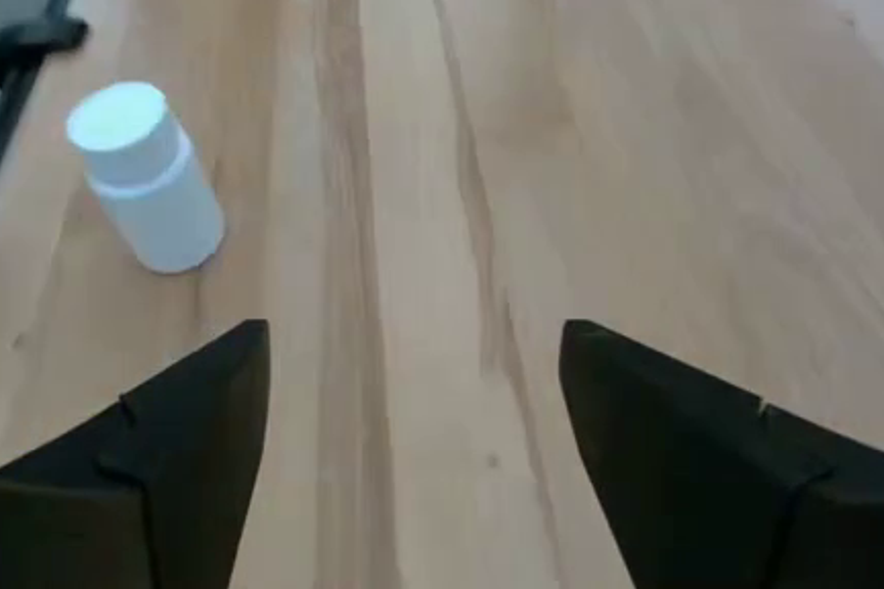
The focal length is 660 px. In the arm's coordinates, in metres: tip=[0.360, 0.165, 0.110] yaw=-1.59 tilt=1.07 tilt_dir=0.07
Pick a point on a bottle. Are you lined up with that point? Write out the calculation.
Bottle: at (129, 138)
Where the gripper would land, going straight down: (445, 542)
Error right in the picture ≈ -0.092 m
Error up in the picture ≈ 0.113 m
Picture right, in the arm's axes = (cos(yaw), sin(yaw)) = (cos(-1.59), sin(-1.59)) = (-0.019, -1.000)
Picture up, in the arm's axes = (-sin(yaw), cos(yaw)) = (1.000, -0.019)
Move = error right * picture right + error up * picture up = -0.092 * (-0.019, -1.000) + 0.113 * (1.000, -0.019) = (0.115, 0.090) m
Target = tip + move = (0.360, 0.165) + (0.115, 0.090) = (0.475, 0.255) m
Distance to move = sqrt(0.115^2 + 0.090^2) = 0.146 m
Lined up (within 0.02 m)? 0.146 >= 0.02, so no
